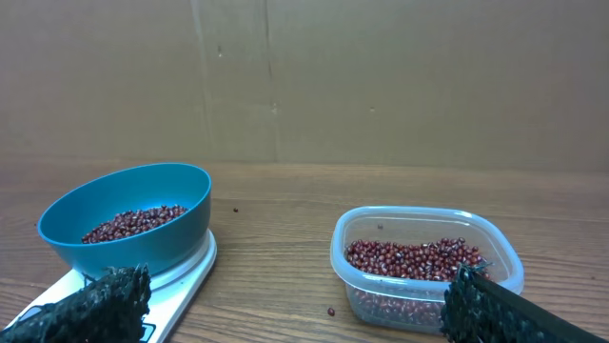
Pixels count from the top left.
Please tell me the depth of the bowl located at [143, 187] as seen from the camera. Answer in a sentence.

That's 40.4 cm.

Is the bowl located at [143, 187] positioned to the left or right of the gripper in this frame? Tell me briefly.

Left!

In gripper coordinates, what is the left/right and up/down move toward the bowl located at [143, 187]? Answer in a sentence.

Move 21.1 cm to the left and 11.7 cm down.

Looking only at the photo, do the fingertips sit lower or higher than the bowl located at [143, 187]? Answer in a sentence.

The fingertips are lower in the photo.

